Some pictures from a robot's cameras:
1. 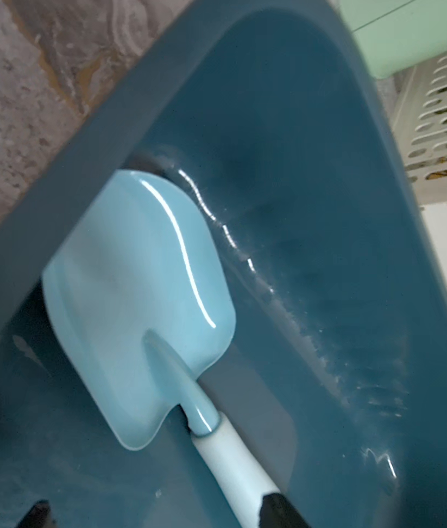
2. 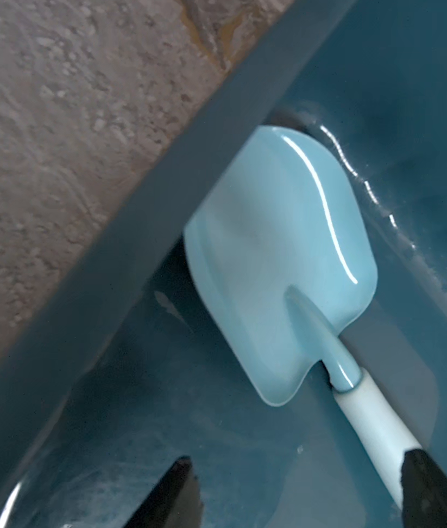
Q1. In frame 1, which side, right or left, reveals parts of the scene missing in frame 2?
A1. Right.

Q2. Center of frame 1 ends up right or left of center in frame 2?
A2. Right.

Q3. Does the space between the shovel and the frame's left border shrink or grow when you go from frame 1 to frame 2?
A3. Grow.

